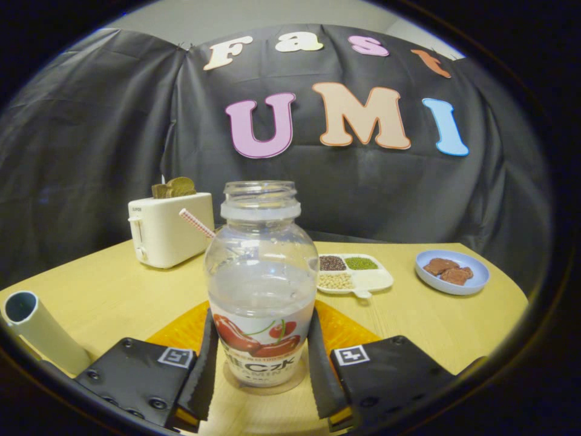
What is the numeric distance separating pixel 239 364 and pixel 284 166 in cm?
74.1

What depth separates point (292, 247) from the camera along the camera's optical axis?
0.096 metres

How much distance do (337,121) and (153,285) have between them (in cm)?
79.9

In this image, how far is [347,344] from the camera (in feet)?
0.262

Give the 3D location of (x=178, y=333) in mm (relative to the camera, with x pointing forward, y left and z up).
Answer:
(80, 61, -74)

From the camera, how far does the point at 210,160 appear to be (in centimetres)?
84.5

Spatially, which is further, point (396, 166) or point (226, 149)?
point (226, 149)

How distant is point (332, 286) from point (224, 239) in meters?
0.273

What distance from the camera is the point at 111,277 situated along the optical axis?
292 mm

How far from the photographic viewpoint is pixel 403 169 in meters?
0.623

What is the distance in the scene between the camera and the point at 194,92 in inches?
31.08

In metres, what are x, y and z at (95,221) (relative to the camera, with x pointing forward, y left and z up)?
(0.556, 0.848, -0.004)

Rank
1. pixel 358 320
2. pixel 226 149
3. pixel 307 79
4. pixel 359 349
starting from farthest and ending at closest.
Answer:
pixel 226 149 > pixel 307 79 > pixel 358 320 > pixel 359 349

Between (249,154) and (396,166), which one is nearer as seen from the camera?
(396,166)

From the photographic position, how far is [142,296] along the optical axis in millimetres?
253

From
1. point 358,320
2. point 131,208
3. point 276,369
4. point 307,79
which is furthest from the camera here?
point 307,79

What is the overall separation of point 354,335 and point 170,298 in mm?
306

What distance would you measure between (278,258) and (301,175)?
2.245 feet

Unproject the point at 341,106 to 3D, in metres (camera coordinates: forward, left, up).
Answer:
(0.626, -0.208, 0.482)

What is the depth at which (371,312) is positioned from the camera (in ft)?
0.814

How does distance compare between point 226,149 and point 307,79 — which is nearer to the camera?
point 307,79

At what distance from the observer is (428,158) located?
57.9cm

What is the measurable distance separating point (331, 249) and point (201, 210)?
14.57 inches
